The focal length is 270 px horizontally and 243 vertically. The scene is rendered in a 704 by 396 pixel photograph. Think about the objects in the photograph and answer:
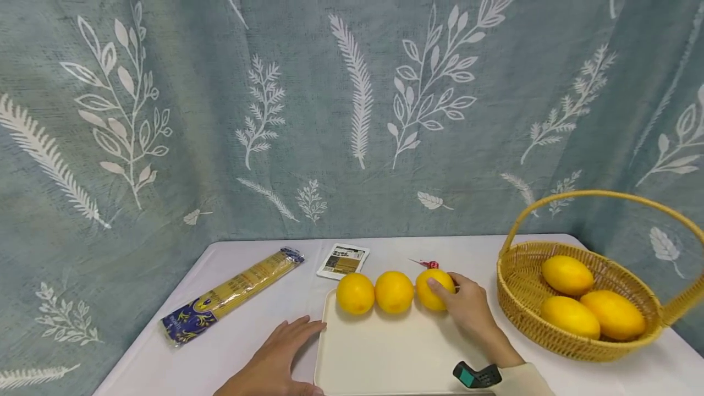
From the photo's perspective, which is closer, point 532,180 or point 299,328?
point 299,328

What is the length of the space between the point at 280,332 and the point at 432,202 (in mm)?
453

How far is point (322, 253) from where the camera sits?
27.30 inches

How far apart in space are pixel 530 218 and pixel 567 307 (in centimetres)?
32.2

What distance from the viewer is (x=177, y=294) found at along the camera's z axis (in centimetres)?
58.8

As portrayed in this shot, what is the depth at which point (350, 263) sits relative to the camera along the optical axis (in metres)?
0.65

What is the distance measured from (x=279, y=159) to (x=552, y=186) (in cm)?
64.9

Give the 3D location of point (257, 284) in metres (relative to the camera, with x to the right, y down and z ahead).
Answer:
(-0.231, 0.209, 0.586)

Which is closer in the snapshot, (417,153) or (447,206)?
(417,153)

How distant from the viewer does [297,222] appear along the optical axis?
0.71 meters

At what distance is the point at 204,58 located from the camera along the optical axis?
500mm

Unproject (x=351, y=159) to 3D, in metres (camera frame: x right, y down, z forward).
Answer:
(-0.029, -0.092, 0.601)

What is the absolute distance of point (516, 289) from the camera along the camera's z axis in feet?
1.89

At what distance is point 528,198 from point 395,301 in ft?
1.45

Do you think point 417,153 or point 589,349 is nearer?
point 589,349

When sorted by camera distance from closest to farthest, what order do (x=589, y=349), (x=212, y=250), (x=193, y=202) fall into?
(x=589, y=349) < (x=193, y=202) < (x=212, y=250)

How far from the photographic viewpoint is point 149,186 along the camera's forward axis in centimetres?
50.0

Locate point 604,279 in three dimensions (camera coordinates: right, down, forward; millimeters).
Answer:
(491, 186, 555)

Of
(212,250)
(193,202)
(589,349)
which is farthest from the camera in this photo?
(212,250)

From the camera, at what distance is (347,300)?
1.656ft

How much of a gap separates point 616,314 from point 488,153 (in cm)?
38.7

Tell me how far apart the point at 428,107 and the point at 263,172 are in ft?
1.30

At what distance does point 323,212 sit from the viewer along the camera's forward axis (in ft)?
2.26
